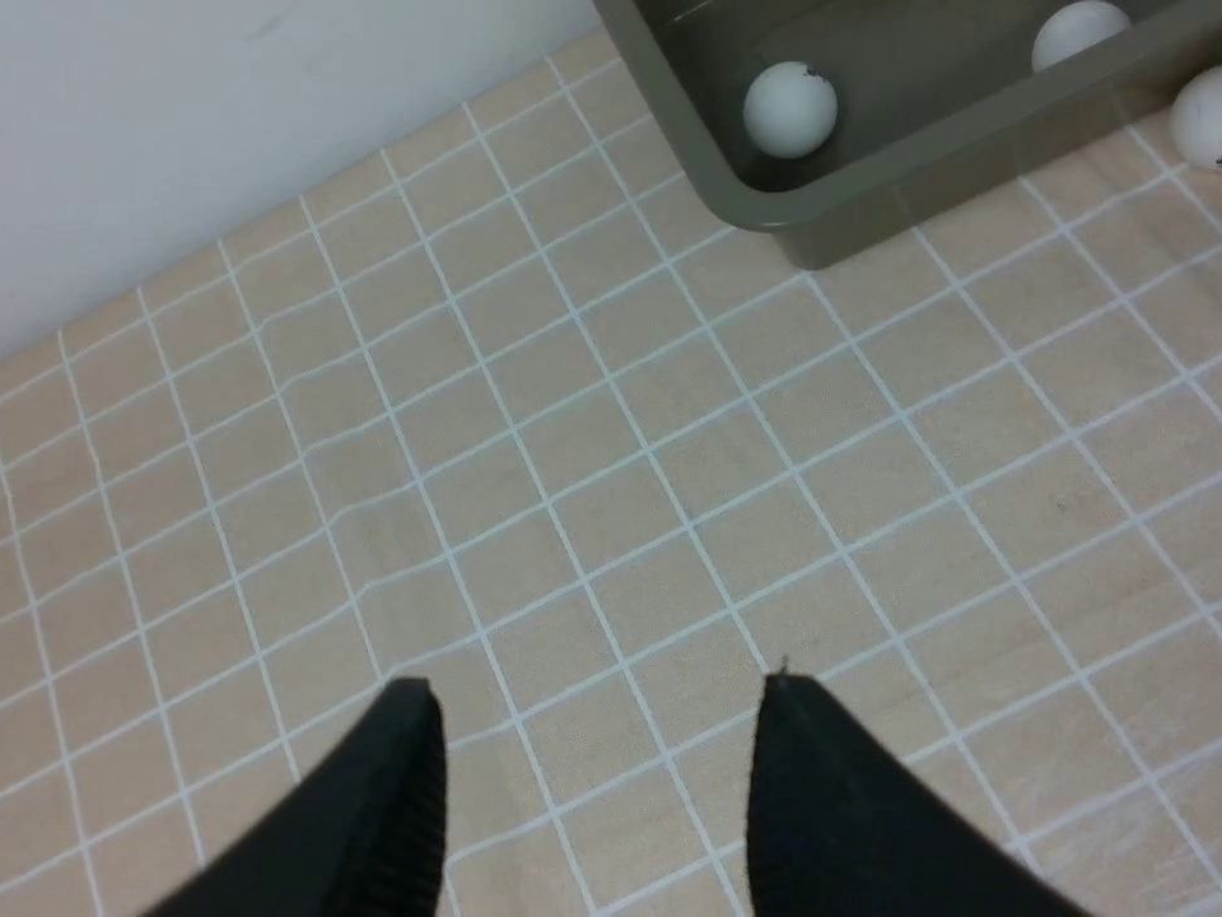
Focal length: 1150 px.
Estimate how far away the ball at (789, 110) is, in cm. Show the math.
Actual span ≈ 3.9 cm
Endpoints: (757, 78), (822, 143)
Apparent span = √((822 - 757)² + (143 - 78)²) = 92 px
Depth = focal length · actual span / apparent span = 1150 · 3.9 / 92 = 48.8 cm
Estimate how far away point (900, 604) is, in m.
0.431
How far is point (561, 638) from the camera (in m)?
0.462
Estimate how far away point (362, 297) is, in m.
0.556
